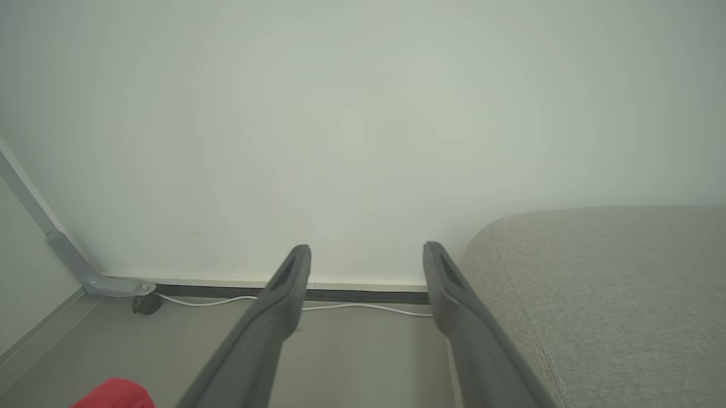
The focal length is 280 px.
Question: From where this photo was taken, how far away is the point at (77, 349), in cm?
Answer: 66.2 centimeters

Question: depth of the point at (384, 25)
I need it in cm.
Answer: 39.5 centimeters

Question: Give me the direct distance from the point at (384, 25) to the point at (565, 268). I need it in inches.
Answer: 15.4 inches

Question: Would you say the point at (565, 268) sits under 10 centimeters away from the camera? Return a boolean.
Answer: False

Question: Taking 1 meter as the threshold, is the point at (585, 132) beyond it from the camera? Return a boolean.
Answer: False

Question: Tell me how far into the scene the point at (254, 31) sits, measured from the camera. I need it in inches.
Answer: 16.5 inches

